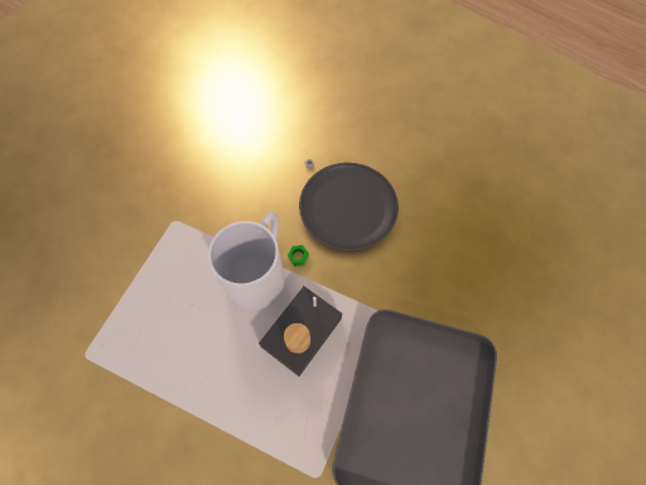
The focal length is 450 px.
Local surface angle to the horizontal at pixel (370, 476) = 0°
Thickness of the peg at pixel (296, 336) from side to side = 31 mm
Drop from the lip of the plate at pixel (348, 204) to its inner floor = 9 mm
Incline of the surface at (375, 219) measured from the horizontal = 1°
